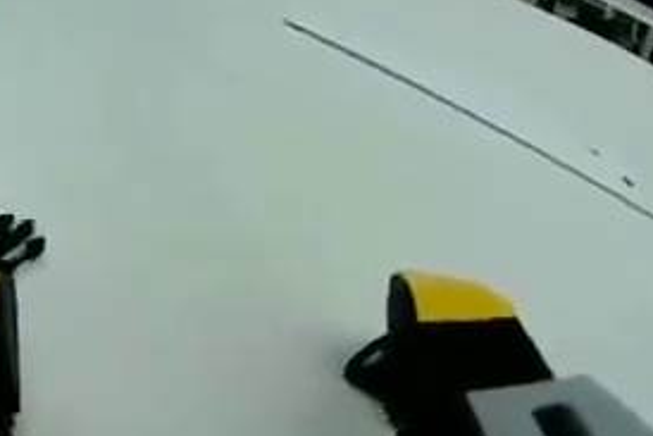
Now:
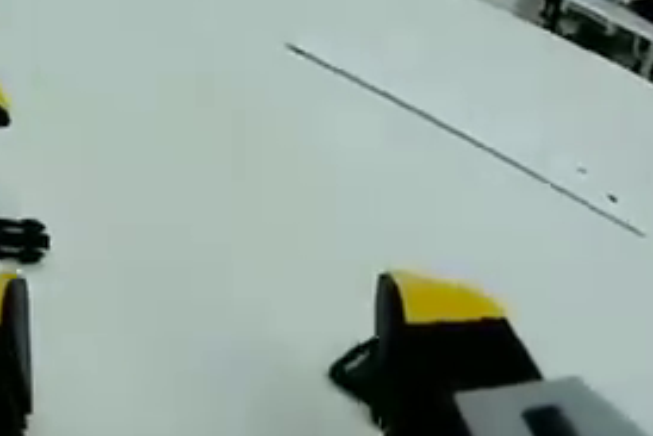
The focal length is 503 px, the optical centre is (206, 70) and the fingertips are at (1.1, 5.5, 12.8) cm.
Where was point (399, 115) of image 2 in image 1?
[407, 95]
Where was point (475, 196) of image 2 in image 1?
[492, 173]
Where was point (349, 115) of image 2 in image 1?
[353, 95]
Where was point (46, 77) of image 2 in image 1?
[37, 54]
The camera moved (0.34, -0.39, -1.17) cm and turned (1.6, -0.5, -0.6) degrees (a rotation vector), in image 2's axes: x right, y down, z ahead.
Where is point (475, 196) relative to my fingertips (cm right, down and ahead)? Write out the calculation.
In image 1: (492, 173)
Lens distortion: too large to triangulate
Depth ≈ 22.2 cm
Right of the camera ≈ 13.6 cm
Down from the camera ≈ 6.4 cm
Offset = (right, down, depth) − fingertips = (13.6, 6.4, 22.2) − (1.1, 5.5, 12.8) = (12.5, 0.9, 9.4) cm
Between the fingers? no
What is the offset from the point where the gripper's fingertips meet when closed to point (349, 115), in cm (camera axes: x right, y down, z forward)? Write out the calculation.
In image 1: (353, 95)
Lens distortion: small
Without the rotation = (353, 95) rotated by (-1.6, 0.5, 0.6) degrees = (358, 111)
Parallax in x = 358 − 349 = 9 px, too small to triangulate
Depth ≈ 28.4 cm
Right of the camera ≈ 8.3 cm
Down from the camera ≈ 2.6 cm
Offset = (right, down, depth) − fingertips = (8.3, 2.6, 28.4) − (1.1, 5.5, 12.8) = (7.2, -2.9, 15.6) cm
Between the fingers? no
